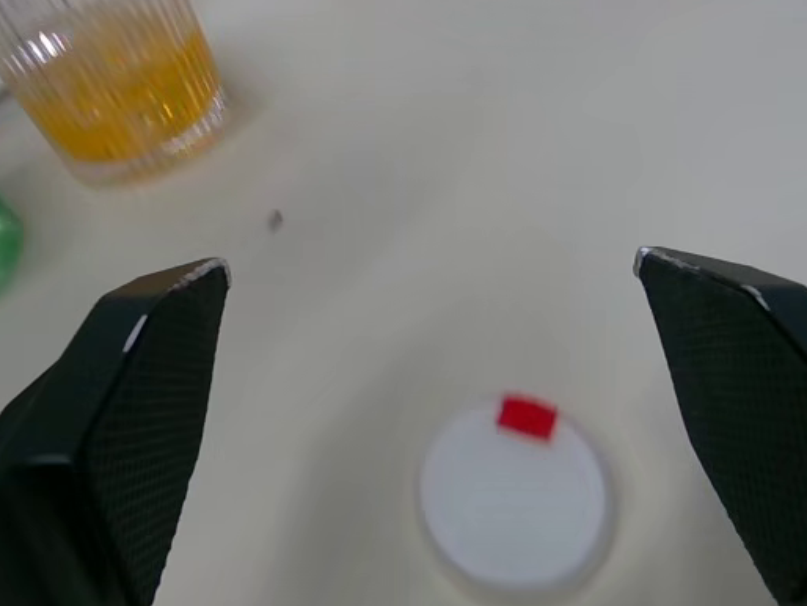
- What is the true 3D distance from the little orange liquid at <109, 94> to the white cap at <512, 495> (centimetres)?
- Roughly 16.8 cm
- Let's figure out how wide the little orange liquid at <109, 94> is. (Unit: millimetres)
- Roughly 64 mm
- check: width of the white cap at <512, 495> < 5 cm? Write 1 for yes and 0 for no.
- 1
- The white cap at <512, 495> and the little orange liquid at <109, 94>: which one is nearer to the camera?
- The white cap
